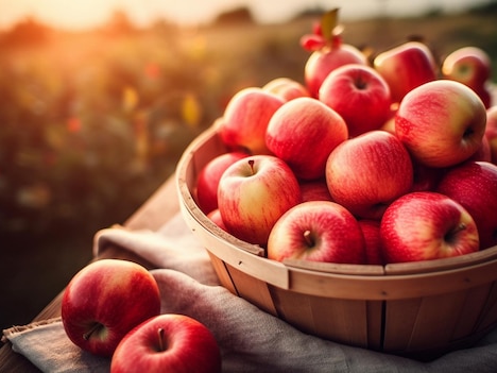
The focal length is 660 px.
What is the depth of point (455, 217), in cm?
50.2
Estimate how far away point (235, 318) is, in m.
0.55
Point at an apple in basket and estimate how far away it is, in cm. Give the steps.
Position in the image: (427, 229)
Edge pixels: (380, 230), (476, 227)
Size in the image = √((476 - 380)² + (230 - 227)²) = 96 px
Physical size ≈ 7.3 cm
Distance = focal length × physical size / size in the image = 660 × 7.3 / 96 = 50.2 cm
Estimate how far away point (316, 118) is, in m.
0.59
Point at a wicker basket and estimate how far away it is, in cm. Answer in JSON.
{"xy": [383, 290], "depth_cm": 46.2}
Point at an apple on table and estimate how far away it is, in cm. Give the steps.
Position in the image: (107, 304)
Edge pixels: (67, 336), (148, 271)
Size in the image = √((148 - 67)² + (336 - 271)²) = 104 px
Physical size ≈ 8.5 cm
Distance = focal length × physical size / size in the image = 660 × 8.5 / 104 = 53.9 cm
